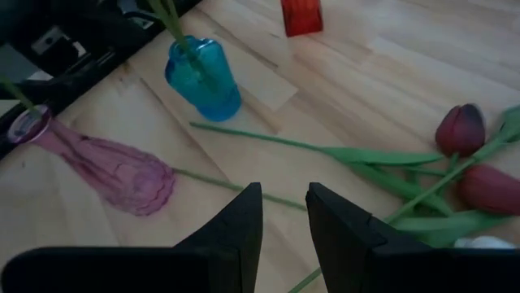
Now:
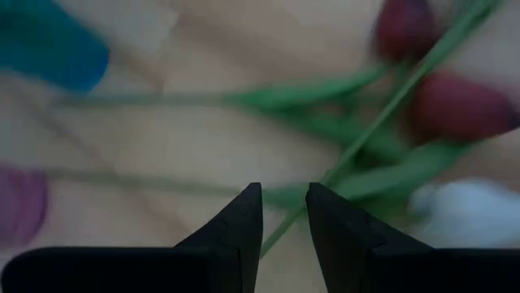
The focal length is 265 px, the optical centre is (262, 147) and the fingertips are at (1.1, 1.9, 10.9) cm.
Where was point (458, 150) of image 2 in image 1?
[491, 220]
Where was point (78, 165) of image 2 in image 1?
[200, 169]
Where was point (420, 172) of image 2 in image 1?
[462, 227]
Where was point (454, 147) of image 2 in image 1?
[488, 217]
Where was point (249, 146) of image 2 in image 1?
[334, 184]
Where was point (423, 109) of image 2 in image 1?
[467, 186]
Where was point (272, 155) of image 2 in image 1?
[350, 194]
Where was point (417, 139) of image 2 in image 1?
[462, 207]
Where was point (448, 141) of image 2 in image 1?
[484, 212]
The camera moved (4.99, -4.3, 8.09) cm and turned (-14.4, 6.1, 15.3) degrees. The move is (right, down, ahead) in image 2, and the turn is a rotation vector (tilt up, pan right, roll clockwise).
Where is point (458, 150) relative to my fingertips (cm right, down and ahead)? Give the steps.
Same point in image 1: (491, 220)
Lens distortion: small
Without the rotation = (491, 220) rotated by (14.4, -6.1, -15.3) degrees = (446, 96)
Shift in y = 96 − 150 = -54 px
Pixels from centre = 96 − 147 = -51 px
Depth = (focal length × move down − pixels from centre × move ahead) / shift = (265 × (-4.3) − (-51) × 8.09) / (-54) = (-1139.5 − (-412.59)) / (-54) = -726.91 / (-54) = 13.5 cm
Right of the camera = (x − centre x) × depth / focal length = (458 − 262) × 13.5 / 265 = 10.0 cm
Down from the camera = (y − centre y) × depth / focal length = (150 − 147) × 13.5 / 265 = 0.2 cm
Offset = (right, down, depth) − fingertips = (10.0, 0.2, 13.5) − (1.1, 1.9, 10.9) = (8.9, -1.7, 2.6) cm
If I closed now, would that point be between the fingertips? no
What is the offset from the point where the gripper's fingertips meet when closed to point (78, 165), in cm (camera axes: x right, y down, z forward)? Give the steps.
Same point in image 1: (200, 169)
Lens distortion: small
Without the rotation = (200, 169) rotated by (14.4, -6.1, -15.3) degrees = (169, 122)
Shift in x = 169 − 78 = 91 px
Pixels from centre = 169 − 262 = -93 px
Depth = (focal length × move right − pixels from centre × move ahead) / shift = (265 × 4.99 − (-93) × 8.09) / 91 = (1322.35 − (-752.37)) / 91 = 2074.72 / 91 = 22.8 cm
Right of the camera ≈ -16.1 cm
Down from the camera ≈ 1.6 cm
Offset = (right, down, depth) − fingertips = (-16.1, 1.6, 22.8) − (1.1, 1.9, 10.9) = (-17.2, -0.3, 11.9) cm
If I closed now, would that point be between the fingertips? no
